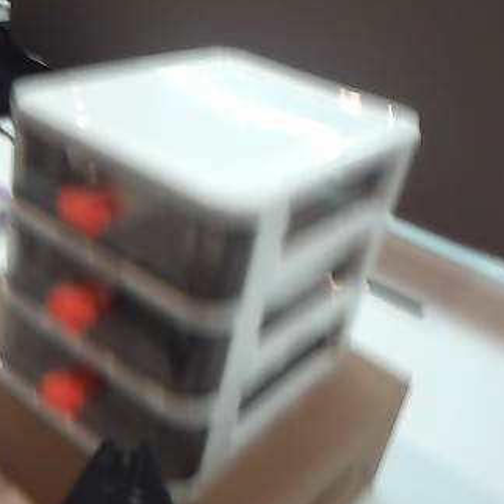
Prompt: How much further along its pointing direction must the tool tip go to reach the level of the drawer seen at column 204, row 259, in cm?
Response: 14.7 centimeters.

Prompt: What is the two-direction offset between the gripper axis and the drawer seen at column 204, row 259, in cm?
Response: Right by 0.9 centimeters, then down by 7.5 centimeters.

